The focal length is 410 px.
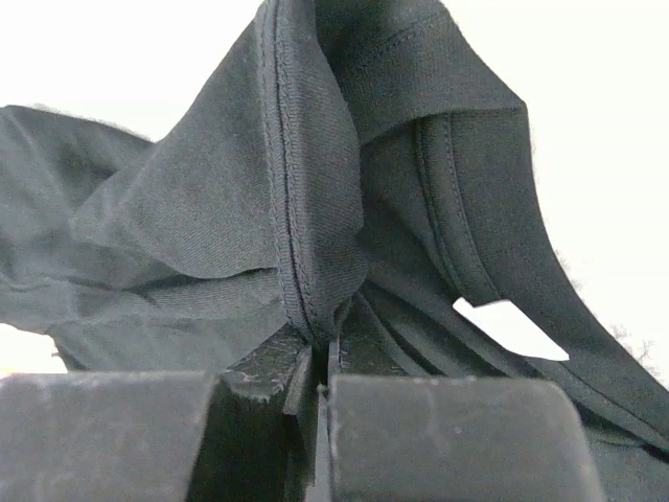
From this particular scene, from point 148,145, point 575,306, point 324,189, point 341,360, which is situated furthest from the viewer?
point 148,145

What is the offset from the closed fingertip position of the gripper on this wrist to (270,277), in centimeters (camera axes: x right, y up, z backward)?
(-2.3, 0.7, -1.4)

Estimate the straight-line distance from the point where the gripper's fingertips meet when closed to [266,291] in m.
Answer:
0.031

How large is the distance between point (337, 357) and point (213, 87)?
9.0 centimetres

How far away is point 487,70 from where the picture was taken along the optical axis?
108 mm

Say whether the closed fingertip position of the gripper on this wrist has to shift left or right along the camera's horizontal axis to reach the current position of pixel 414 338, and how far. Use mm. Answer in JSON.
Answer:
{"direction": "right", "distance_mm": 32}

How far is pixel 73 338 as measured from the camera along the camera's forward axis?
0.242m

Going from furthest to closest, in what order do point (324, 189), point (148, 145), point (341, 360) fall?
point (148, 145), point (324, 189), point (341, 360)

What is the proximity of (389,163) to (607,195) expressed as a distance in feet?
0.206

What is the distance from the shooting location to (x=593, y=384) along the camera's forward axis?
0.138m

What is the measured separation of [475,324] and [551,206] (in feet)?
0.153

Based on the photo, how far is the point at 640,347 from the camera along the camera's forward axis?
0.427ft

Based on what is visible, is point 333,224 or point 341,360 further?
point 333,224

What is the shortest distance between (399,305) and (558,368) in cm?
5.7

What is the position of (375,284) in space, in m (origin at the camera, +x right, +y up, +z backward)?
(0.012, -0.013, -0.146)

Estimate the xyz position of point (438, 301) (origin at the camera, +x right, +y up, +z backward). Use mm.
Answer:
(33, -18, -142)

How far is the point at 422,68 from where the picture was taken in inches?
4.34

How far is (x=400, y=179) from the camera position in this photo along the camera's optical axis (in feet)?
0.424

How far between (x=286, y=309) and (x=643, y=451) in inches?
5.37

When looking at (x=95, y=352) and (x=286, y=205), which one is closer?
(x=286, y=205)

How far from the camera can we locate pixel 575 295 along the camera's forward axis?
0.416ft

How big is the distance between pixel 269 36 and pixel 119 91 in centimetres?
9.5

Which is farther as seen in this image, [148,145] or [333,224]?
[148,145]

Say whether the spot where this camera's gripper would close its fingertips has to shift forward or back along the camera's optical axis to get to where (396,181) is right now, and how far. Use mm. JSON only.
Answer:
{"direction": "back", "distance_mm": 20}

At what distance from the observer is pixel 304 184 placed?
98 mm

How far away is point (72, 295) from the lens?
217 millimetres

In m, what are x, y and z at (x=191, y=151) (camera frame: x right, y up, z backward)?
(-0.050, 0.032, -0.136)
